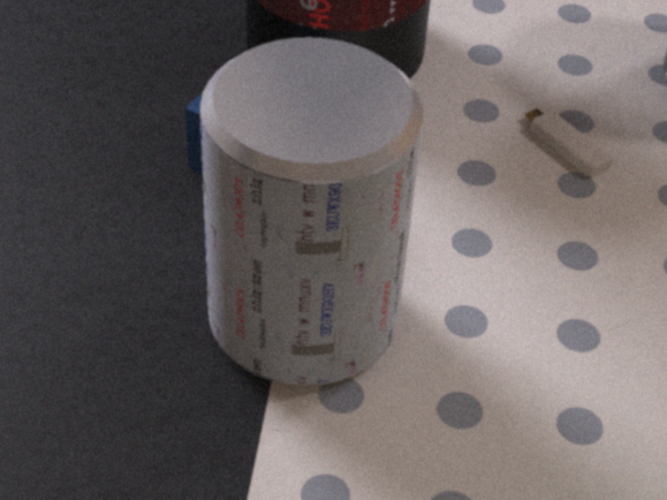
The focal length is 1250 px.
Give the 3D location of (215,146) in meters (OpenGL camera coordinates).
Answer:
(-0.038, 0.033, -0.400)

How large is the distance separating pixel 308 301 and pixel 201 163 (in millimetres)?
135

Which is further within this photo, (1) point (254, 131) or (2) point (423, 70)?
(2) point (423, 70)

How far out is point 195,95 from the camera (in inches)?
23.03

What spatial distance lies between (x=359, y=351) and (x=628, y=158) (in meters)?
0.183

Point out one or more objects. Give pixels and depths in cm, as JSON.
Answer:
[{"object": "plug", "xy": [569, 142], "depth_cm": 56.1}, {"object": "can", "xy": [308, 206], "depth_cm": 39.7}]

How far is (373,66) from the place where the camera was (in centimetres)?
42.5

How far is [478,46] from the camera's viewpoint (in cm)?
62.1

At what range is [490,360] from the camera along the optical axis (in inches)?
18.87

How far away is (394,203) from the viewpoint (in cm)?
41.3

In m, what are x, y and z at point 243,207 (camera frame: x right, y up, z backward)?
(-0.029, 0.014, -0.406)

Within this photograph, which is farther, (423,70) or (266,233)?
(423,70)

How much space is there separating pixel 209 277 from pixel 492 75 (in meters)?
0.213

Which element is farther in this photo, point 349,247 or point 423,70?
point 423,70

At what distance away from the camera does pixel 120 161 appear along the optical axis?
1.804 feet

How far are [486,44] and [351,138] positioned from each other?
0.245 metres

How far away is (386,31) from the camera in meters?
0.564

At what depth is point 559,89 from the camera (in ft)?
1.968
